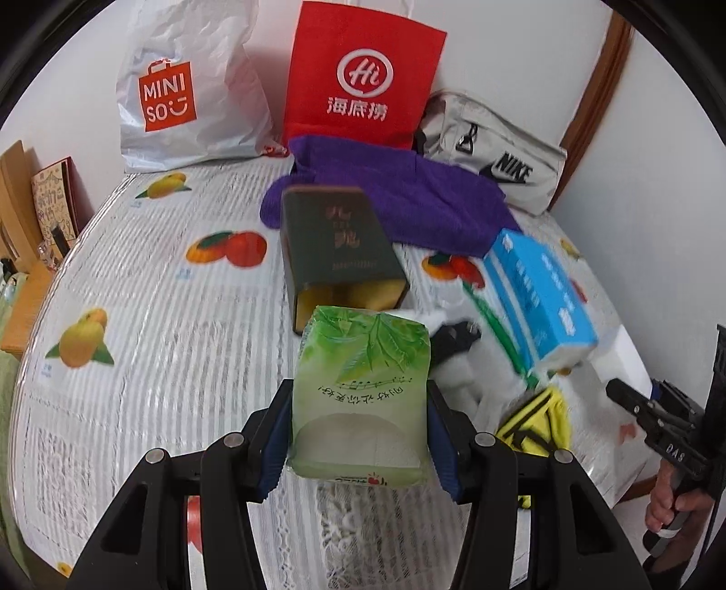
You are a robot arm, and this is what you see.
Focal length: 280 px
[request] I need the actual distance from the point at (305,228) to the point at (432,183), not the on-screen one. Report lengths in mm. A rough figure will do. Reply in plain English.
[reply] roughly 292 millimeters
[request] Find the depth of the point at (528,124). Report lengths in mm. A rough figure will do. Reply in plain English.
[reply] It's roughly 485 millimeters from the lens.
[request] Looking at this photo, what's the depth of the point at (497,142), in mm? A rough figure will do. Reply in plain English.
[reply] Estimated at 391 millimeters.
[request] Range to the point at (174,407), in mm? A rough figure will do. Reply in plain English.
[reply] I'd estimate 156 millimeters.
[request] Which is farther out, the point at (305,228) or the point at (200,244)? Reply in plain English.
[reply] That's the point at (200,244).
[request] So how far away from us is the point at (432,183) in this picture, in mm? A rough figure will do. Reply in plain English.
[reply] I'd say 394 millimeters.
